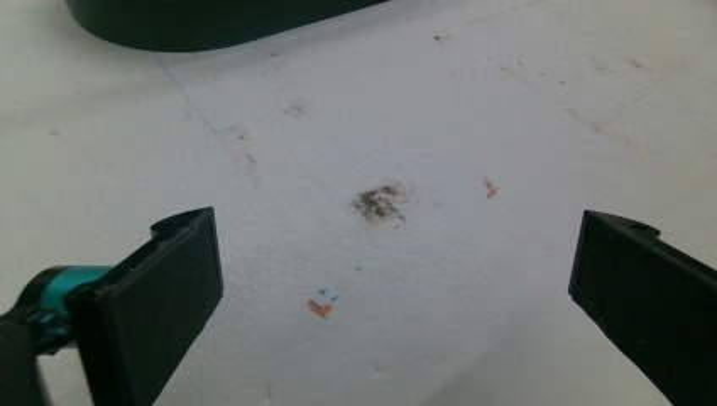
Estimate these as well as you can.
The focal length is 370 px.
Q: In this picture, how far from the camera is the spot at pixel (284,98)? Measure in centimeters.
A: 20.3 centimeters
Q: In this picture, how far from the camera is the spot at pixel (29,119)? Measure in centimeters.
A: 17.6 centimeters
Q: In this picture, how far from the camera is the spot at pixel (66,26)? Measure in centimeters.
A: 22.7 centimeters
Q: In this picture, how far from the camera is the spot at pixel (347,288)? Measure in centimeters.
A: 13.8 centimeters
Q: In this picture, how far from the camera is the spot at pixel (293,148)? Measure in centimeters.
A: 18.0 centimeters
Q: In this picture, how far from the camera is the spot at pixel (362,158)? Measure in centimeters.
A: 18.0 centimeters
